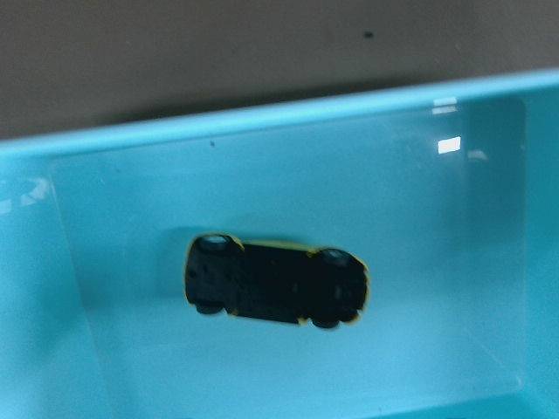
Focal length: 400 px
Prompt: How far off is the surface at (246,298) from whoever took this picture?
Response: around 25.3 centimeters

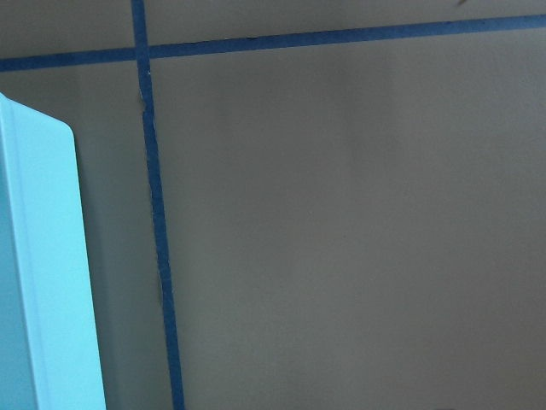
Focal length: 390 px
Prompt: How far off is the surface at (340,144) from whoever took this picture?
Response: around 32.7 centimeters

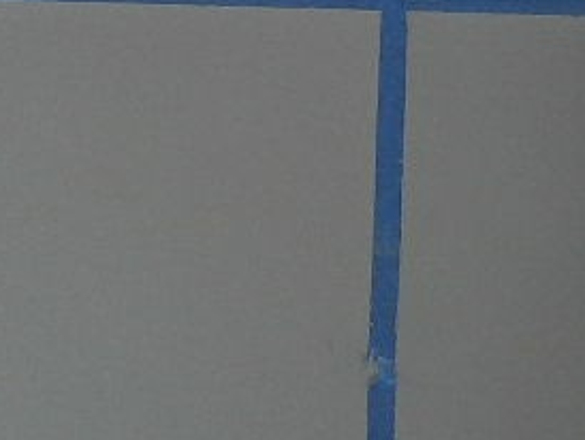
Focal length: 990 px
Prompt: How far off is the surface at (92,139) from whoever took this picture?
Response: around 35.8 centimeters

